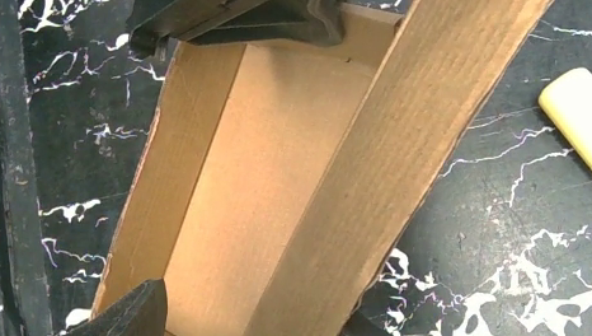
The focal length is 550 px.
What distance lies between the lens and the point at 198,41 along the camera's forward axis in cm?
23.6

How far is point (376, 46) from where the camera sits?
26.4cm

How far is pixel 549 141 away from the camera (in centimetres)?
26.9

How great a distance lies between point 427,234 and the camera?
27.5 cm

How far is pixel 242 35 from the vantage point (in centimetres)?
24.9

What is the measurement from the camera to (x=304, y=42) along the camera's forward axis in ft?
0.961

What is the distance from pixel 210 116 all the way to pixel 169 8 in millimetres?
126

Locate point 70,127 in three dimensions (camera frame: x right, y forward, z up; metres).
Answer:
(-0.140, 0.337, 0.025)

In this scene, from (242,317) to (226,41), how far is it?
14.1cm

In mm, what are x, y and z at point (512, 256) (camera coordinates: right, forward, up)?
(102, 264, -42)

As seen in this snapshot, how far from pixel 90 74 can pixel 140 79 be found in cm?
3.5

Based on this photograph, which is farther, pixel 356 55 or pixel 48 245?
pixel 48 245

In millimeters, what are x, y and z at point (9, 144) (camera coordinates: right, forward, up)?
(-187, 350, 15)

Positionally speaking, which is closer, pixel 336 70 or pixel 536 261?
pixel 536 261

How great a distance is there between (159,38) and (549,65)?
7.21 inches

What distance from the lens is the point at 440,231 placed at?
0.274 m

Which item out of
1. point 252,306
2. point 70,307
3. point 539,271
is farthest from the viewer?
point 70,307

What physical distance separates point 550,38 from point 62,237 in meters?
0.288

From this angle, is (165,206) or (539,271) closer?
(539,271)

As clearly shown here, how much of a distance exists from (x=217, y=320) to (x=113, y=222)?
0.286ft

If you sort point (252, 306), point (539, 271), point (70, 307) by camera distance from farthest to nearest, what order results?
point (70, 307) → point (252, 306) → point (539, 271)

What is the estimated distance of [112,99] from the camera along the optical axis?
0.332 m

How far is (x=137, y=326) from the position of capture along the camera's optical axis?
108 millimetres
